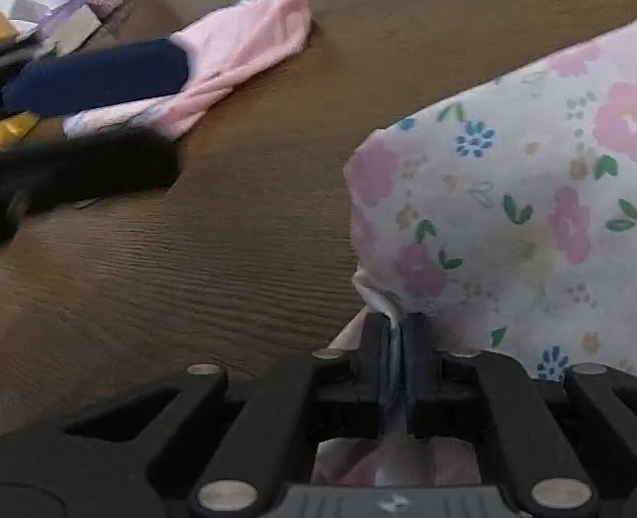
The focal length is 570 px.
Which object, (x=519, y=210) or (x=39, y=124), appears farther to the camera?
(x=39, y=124)

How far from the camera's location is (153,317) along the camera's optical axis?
0.281m

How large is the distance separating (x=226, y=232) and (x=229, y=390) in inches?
7.88

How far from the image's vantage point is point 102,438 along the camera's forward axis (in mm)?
76

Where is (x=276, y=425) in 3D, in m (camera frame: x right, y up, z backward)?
(-0.006, -0.023, -0.075)

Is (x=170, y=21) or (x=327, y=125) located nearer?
(x=327, y=125)

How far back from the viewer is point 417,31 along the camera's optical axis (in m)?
0.301

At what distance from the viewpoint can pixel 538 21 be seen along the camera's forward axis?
24.8cm

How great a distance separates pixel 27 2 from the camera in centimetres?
78.6

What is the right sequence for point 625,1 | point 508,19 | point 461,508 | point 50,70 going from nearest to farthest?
point 461,508, point 50,70, point 625,1, point 508,19

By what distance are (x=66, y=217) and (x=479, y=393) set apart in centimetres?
40.7

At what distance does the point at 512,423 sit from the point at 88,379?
262 millimetres

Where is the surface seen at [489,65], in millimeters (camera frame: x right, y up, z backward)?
(80, 91, -249)

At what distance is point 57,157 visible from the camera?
0.113m

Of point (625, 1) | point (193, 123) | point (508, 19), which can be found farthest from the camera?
point (193, 123)

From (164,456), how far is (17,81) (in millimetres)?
119

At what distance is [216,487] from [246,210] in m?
0.233

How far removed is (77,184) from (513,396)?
98mm

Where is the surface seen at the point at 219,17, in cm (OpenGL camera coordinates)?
(-7.6, 17.1, -38.1)

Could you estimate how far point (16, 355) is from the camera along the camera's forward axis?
1.139 ft

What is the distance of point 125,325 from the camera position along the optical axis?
291 mm

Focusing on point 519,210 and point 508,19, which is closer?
point 519,210

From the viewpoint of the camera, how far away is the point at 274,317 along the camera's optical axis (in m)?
0.233
